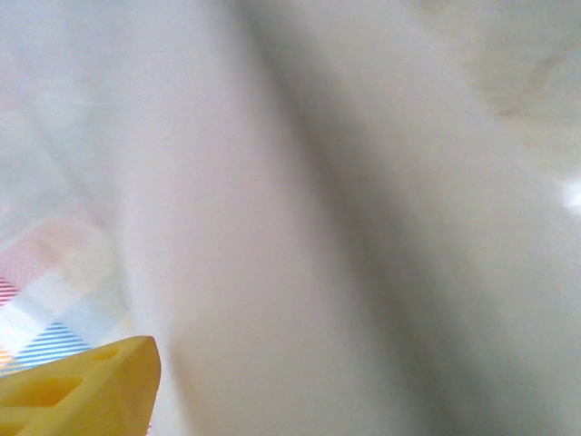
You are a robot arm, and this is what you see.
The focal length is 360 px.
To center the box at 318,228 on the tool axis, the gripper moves 1 centimeter right and 1 centimeter up.
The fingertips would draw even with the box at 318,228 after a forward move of 6 centimeters.
